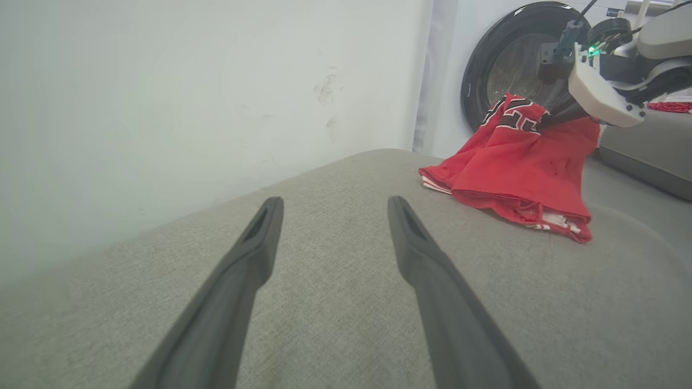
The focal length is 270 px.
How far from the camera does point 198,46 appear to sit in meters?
0.444

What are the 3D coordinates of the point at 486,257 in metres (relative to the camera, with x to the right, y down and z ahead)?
(0.140, 0.073, 0.263)

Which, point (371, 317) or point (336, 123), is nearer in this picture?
point (371, 317)

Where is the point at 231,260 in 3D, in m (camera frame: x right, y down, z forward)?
(-0.032, 0.021, 0.073)

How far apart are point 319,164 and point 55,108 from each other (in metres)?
0.535

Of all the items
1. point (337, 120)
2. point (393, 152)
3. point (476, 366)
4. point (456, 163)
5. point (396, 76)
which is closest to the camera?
point (476, 366)

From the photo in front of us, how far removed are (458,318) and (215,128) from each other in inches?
21.55

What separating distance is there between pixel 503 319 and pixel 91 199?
557 mm

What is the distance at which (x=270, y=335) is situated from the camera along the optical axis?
0.177 m

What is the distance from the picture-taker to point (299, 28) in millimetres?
581

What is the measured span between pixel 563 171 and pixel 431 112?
805 millimetres

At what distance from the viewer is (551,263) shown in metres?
0.266

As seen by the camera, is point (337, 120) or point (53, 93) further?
point (337, 120)

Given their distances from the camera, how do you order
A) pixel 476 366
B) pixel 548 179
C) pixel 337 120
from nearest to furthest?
pixel 476 366, pixel 548 179, pixel 337 120

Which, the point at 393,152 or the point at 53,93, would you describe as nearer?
the point at 53,93

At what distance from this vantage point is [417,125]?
1.151m

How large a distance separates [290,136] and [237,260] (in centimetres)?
60.8

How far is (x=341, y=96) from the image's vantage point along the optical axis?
749mm

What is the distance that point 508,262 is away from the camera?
0.259 m

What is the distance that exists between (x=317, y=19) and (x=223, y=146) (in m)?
0.364

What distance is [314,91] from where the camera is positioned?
26.34 inches

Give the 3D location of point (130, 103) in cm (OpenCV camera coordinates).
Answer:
(-33.3, -12.6, 39.8)

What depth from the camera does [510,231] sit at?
310 mm
